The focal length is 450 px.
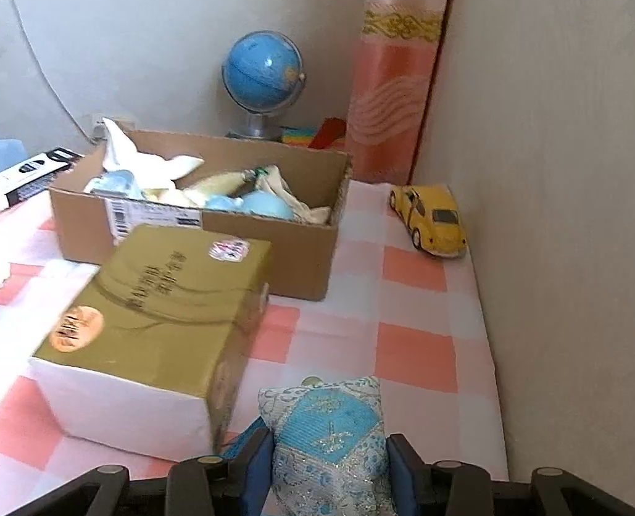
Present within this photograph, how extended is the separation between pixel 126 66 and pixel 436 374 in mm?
1369

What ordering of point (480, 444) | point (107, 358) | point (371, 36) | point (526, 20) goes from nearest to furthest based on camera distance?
point (107, 358) < point (480, 444) < point (526, 20) < point (371, 36)

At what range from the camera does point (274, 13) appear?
1159mm

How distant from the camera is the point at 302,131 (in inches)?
48.57

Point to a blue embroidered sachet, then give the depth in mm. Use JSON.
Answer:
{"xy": [332, 456], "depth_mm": 118}

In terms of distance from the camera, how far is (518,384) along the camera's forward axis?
10.26 inches

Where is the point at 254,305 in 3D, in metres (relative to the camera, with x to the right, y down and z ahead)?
(-0.037, 0.027, 0.267)

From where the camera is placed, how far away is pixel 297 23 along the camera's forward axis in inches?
45.94

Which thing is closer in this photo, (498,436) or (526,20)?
(498,436)

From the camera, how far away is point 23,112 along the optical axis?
4.427 ft

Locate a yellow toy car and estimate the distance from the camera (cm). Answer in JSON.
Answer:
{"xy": [431, 221], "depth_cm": 40.9}

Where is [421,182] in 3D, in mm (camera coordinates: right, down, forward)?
(185, -139, 810)

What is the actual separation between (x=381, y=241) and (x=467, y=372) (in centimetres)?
16.6

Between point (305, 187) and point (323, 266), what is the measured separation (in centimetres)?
12.8

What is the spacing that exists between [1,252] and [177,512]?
0.403 metres

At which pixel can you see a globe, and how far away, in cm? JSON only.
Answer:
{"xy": [264, 73], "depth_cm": 105.7}

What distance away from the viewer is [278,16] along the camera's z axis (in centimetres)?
116.3

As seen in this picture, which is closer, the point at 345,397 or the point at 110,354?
the point at 345,397

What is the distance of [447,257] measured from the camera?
40.7 centimetres

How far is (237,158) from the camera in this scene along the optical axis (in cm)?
42.1
